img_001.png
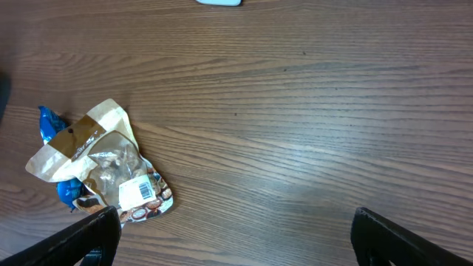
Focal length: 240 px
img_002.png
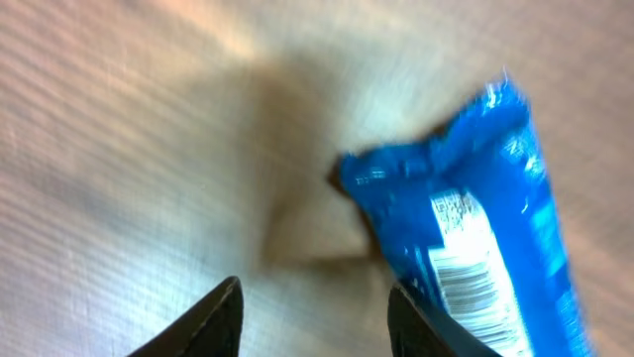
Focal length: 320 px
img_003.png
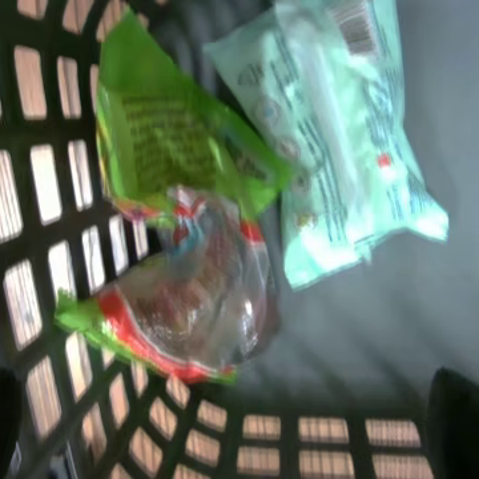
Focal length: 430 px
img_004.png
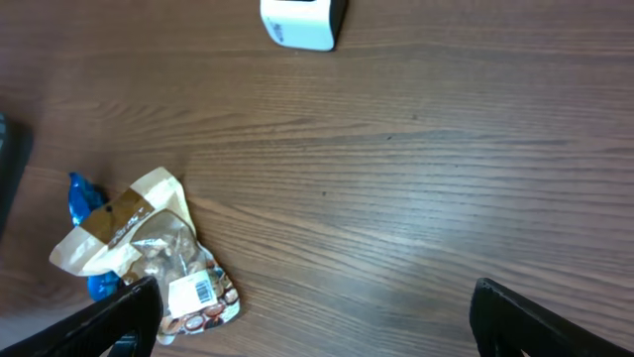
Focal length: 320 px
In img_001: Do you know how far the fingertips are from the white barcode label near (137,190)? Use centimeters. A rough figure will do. 30 cm.
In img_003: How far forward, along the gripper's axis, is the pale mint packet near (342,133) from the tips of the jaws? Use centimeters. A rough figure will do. 11 cm.
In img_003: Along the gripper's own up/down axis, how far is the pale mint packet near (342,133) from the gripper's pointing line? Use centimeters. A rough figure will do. Up by 3 cm.
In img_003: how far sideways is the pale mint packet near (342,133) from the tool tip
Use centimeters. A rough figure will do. Right by 5 cm.
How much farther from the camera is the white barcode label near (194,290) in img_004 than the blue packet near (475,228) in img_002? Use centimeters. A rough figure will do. 26 cm.
